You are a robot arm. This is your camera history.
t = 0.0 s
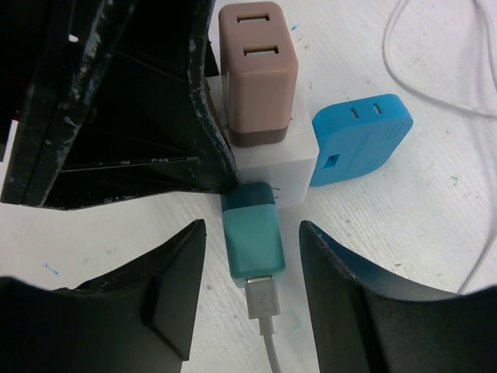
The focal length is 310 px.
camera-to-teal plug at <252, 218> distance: 14 centimeters
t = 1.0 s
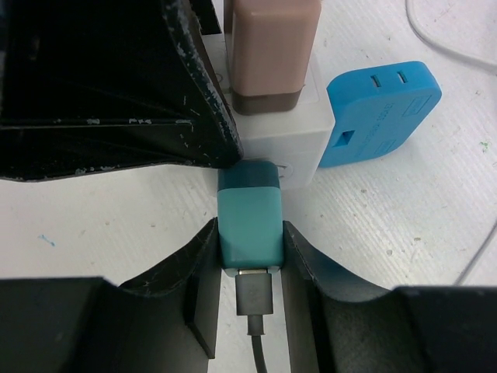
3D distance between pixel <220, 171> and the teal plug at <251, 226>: 3 centimeters
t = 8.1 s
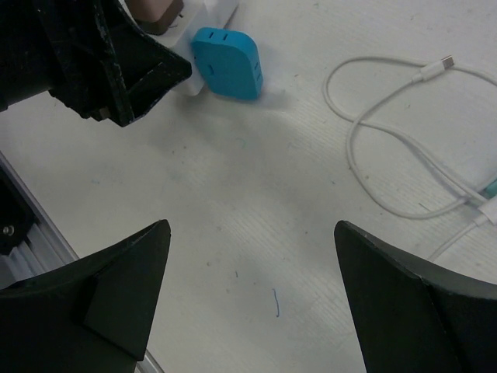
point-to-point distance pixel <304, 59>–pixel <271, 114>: 6 centimeters
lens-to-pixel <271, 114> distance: 29 centimeters
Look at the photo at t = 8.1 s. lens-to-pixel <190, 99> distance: 33 centimeters
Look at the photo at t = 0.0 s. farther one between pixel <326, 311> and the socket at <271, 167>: the socket at <271, 167>
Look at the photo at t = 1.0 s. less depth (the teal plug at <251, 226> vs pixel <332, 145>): the teal plug at <251, 226>
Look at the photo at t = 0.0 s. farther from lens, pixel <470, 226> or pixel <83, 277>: pixel <83, 277>
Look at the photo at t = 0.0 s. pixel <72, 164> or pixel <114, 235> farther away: pixel <114, 235>
